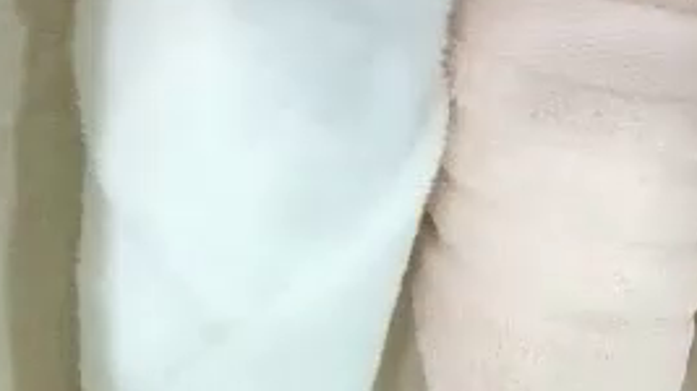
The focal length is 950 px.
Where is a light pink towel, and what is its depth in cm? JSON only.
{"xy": [562, 246], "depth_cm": 20.5}
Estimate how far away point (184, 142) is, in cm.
16.9
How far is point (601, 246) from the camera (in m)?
0.204
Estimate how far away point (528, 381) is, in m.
0.222
